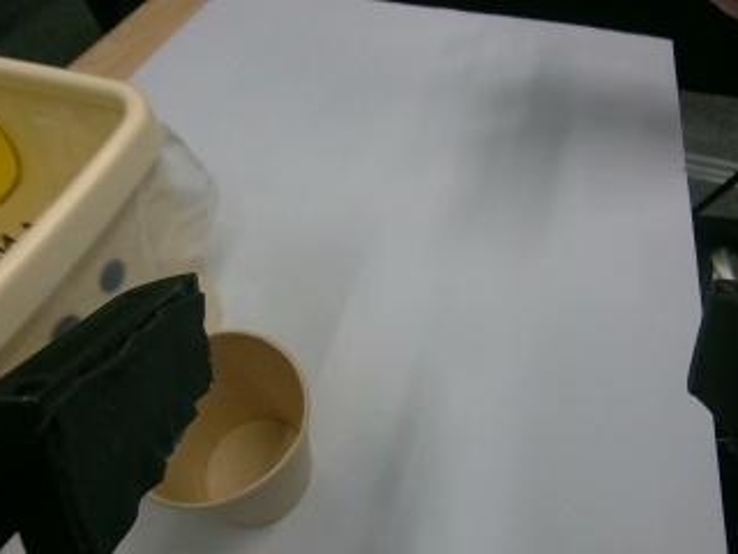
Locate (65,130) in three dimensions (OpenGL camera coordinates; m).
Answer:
(-0.143, 0.070, -0.246)

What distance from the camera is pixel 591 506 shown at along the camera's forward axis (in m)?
0.242

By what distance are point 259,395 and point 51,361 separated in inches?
7.73

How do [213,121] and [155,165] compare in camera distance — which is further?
[213,121]

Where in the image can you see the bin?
[21,218]

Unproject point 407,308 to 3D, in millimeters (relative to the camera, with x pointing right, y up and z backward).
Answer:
(25, -20, -317)

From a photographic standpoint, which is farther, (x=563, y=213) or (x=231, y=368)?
(x=563, y=213)

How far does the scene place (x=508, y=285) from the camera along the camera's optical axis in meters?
0.323

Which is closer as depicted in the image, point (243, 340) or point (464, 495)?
point (243, 340)

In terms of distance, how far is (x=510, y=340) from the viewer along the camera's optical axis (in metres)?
0.300

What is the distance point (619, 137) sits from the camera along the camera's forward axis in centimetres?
40.7

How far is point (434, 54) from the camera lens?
49.1 cm

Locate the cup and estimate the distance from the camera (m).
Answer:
(241, 435), 0.272 m

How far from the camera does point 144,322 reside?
75mm

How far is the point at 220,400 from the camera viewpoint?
0.829 ft

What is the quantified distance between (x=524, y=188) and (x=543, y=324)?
0.120 metres

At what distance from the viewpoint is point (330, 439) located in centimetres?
27.0

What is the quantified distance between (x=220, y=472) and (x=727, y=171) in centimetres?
124.6

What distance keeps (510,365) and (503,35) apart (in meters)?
0.377
